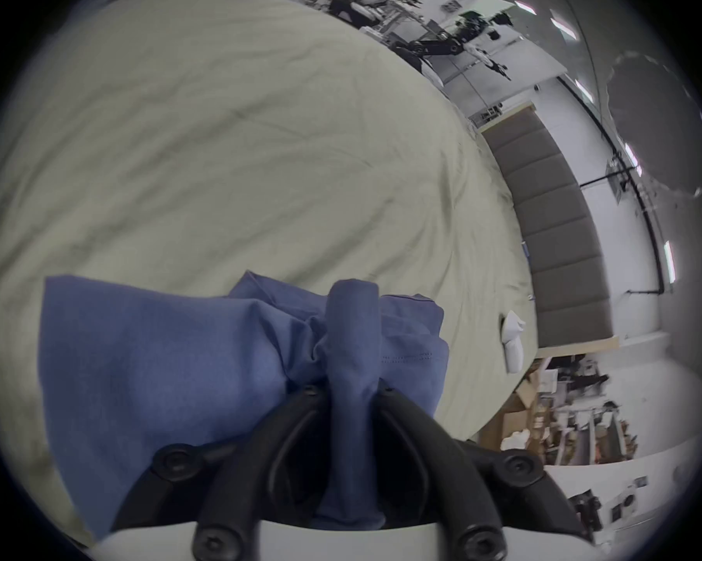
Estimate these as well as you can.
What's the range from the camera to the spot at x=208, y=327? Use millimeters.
81 millimeters
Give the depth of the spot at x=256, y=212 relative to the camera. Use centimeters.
12.7 centimeters
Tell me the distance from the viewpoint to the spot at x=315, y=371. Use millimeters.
91 millimeters
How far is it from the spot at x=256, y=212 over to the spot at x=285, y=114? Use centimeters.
11.2 centimeters
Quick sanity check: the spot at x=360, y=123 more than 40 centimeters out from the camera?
no
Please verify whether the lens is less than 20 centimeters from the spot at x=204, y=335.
yes
